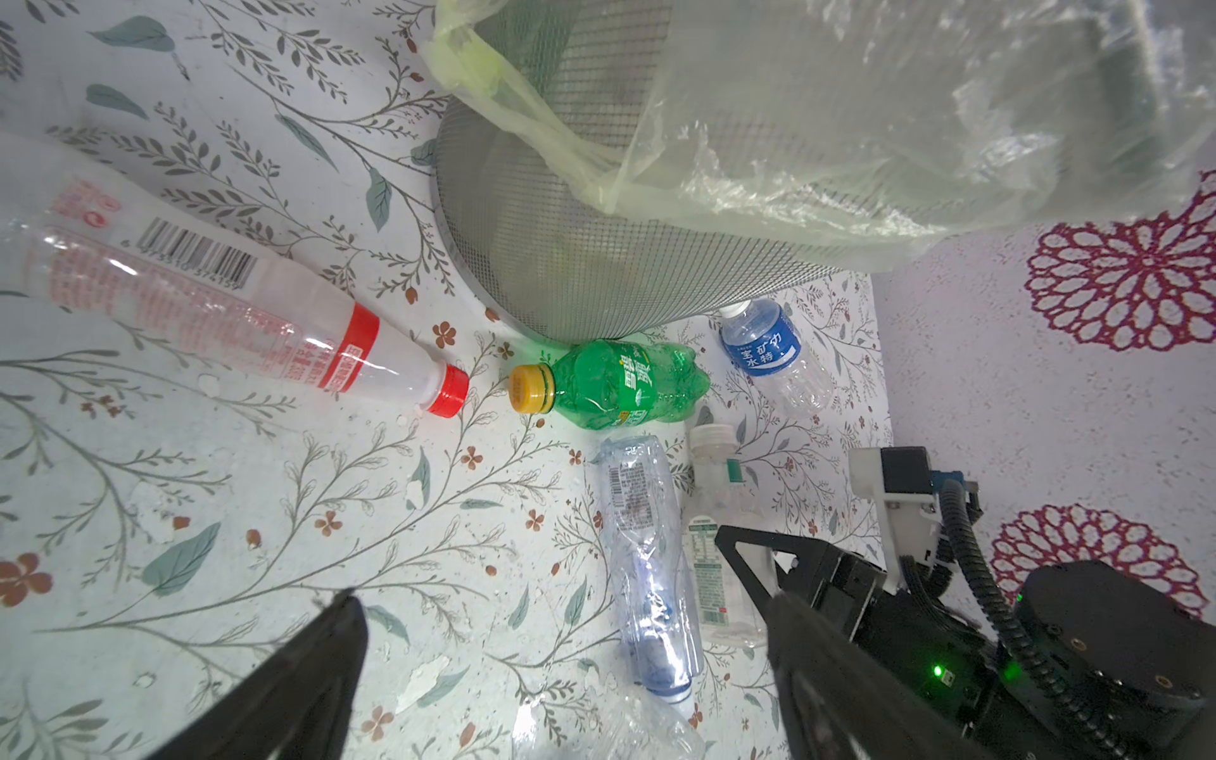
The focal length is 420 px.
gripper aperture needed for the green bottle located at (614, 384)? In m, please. 0.056m
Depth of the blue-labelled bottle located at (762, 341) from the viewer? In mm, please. 414mm
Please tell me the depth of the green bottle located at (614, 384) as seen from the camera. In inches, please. 11.3in
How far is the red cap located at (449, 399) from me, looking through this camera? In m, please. 0.253m
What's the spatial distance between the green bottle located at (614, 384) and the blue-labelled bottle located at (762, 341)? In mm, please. 204mm
